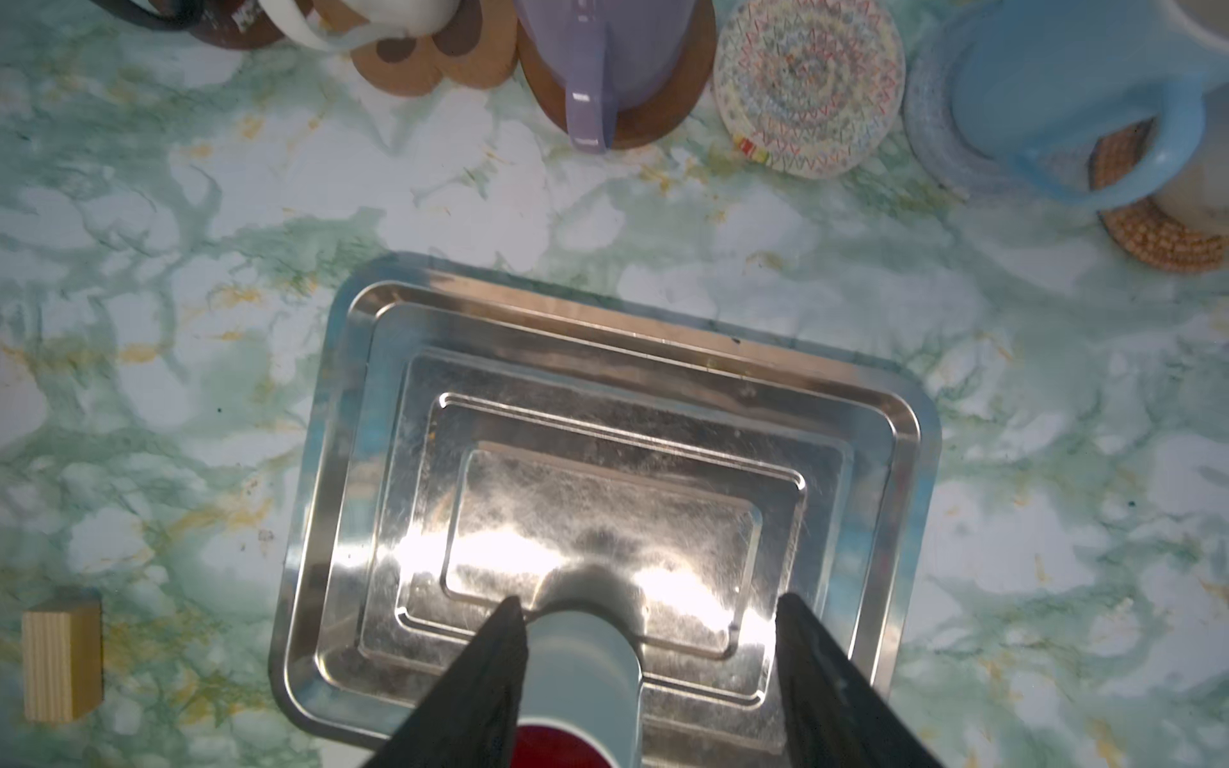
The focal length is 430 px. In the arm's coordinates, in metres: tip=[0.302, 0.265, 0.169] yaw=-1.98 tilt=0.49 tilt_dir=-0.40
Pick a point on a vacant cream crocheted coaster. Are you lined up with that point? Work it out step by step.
Vacant cream crocheted coaster: at (808, 90)
Spot straight below the gripper: (640, 477)
Error right in the image ~ 0.093 m
Error up in the image ~ 0.207 m
Image right, in the arm's axes = (cos(yaw), sin(yaw)) = (cos(-1.98), sin(-1.98)) = (-0.398, -0.917)
Image up, in the arm's axes = (-sin(yaw), cos(yaw)) = (0.917, -0.398)
Move = error right * image right + error up * image up = 0.093 * (-0.398, -0.917) + 0.207 * (0.917, -0.398) = (0.153, -0.168) m
Target = tip + move = (0.302, 0.265) + (0.153, -0.168) = (0.455, 0.097) m
Distance to move = sqrt(0.153**2 + (-0.168)**2) = 0.227 m
Lined up (within 0.02 m)? 0.227 >= 0.02, so no
